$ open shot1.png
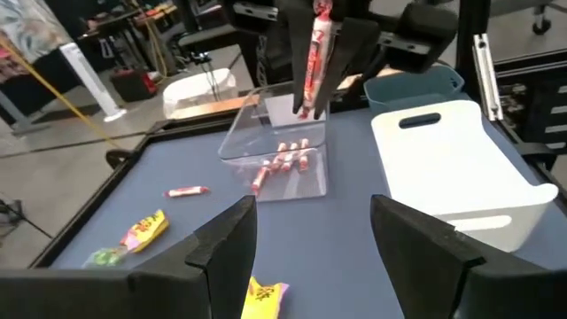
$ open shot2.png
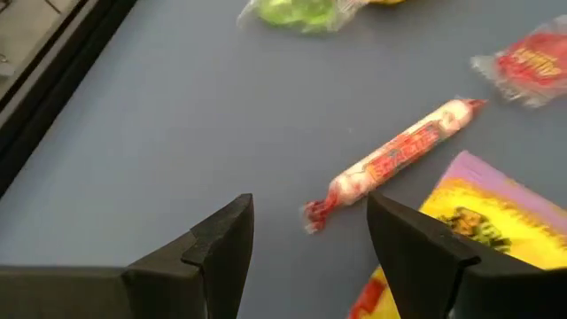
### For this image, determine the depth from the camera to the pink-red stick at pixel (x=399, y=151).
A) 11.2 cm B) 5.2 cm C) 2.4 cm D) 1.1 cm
A

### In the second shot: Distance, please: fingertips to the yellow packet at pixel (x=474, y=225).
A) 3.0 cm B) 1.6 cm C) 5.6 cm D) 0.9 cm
C

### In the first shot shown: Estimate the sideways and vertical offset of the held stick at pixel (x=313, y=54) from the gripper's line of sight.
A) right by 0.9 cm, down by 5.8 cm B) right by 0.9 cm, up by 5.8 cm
B

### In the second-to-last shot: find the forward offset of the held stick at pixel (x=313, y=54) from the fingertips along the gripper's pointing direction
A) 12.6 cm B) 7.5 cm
A

